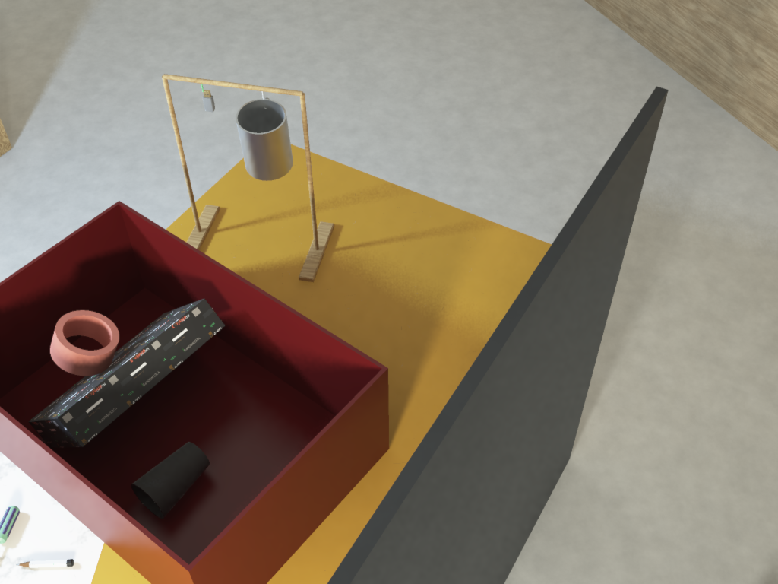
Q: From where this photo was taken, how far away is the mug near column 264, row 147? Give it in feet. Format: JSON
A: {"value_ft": 5.0}
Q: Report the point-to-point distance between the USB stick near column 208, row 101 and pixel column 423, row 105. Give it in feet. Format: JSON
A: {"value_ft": 6.0}
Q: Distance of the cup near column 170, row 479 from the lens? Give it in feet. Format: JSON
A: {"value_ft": 4.5}
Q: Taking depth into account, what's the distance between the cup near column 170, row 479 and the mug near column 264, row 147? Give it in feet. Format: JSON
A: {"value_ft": 1.8}
